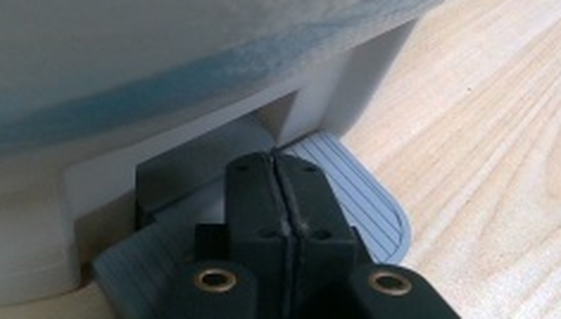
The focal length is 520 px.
Of the two, the spot at pixel (x=193, y=174) and the spot at pixel (x=547, y=196), the farther is the spot at pixel (x=547, y=196).
From where the picture was taken, the spot at pixel (x=505, y=172) is about 16.2 cm away.
The spot at pixel (x=505, y=172) lies at a distance from the spot at pixel (x=547, y=196) of about 1.3 cm.
The camera's distance to the spot at pixel (x=105, y=165) comes out to 8.3 cm.
From the lens, the spot at pixel (x=524, y=258) is about 14.5 cm away.
The estimated depth of the spot at pixel (x=402, y=110) from the camera is 16.8 cm.
